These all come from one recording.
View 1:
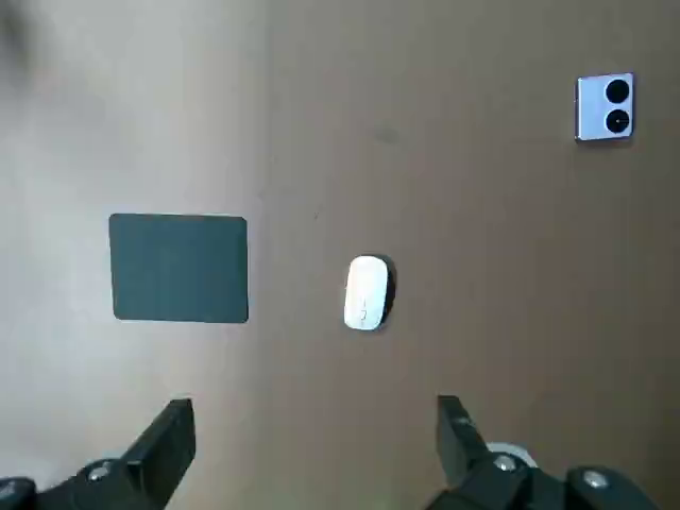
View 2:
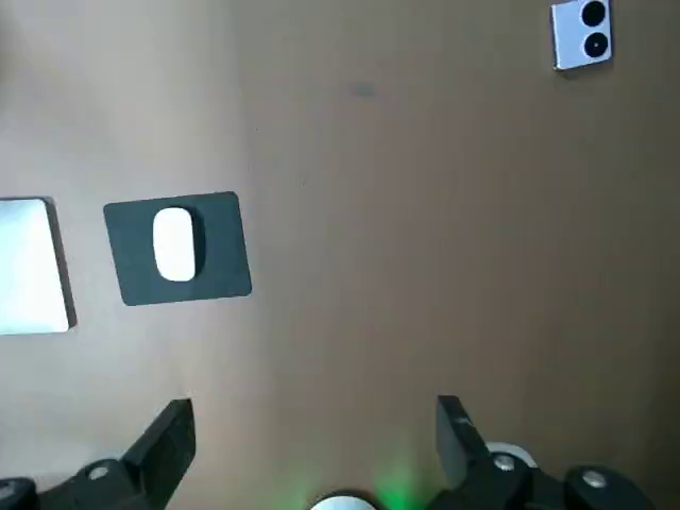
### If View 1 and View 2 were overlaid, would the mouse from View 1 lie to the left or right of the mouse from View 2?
Right.

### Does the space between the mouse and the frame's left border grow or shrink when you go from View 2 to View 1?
Grow.

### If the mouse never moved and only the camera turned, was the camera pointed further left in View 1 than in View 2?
Yes.

